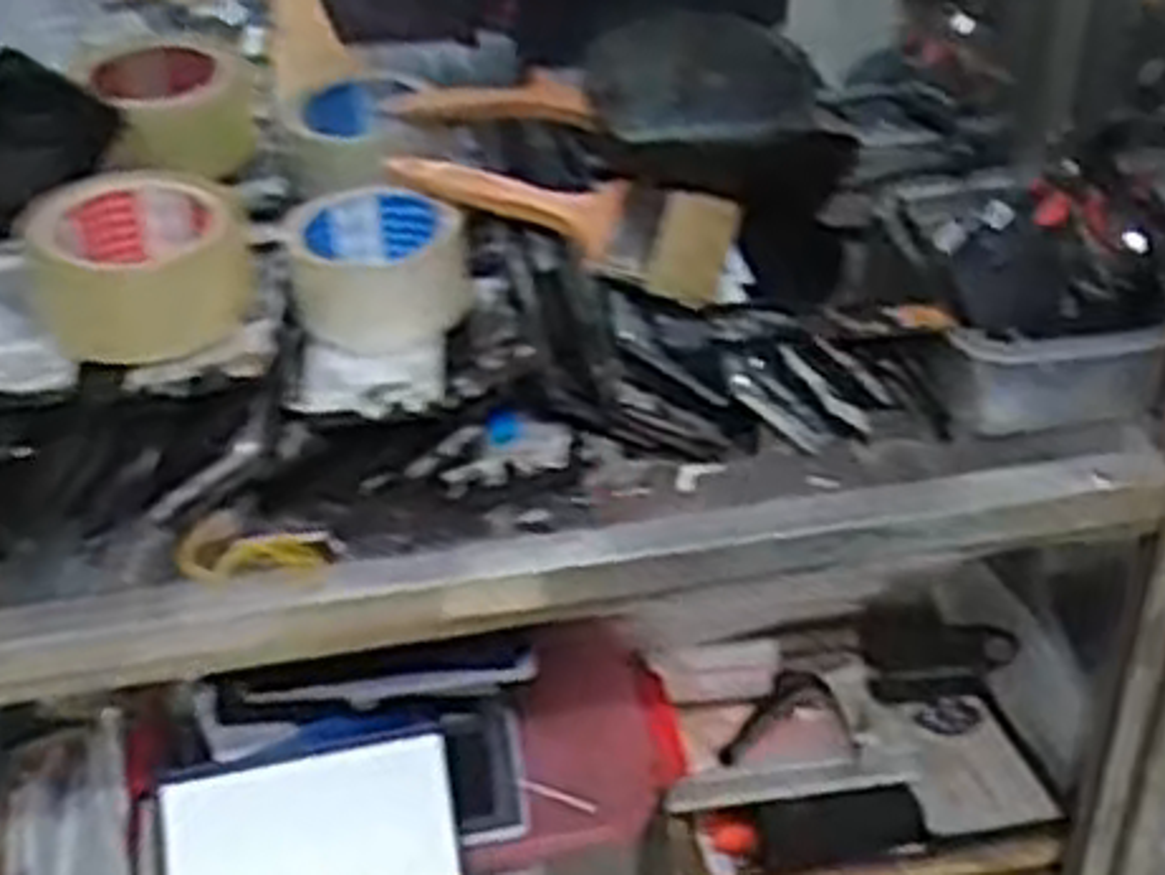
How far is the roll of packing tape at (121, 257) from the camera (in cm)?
78.7
